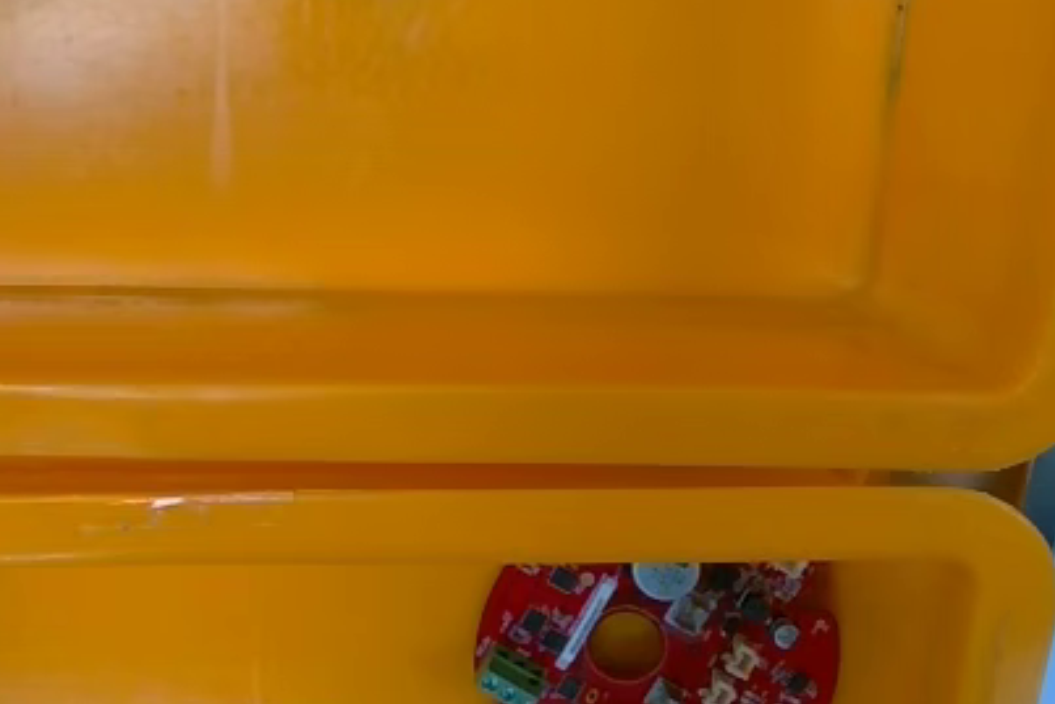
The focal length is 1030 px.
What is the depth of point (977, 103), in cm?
20.3
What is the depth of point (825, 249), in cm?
24.2
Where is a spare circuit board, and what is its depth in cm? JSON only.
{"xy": [655, 681], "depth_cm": 26.4}
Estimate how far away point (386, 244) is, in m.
0.240
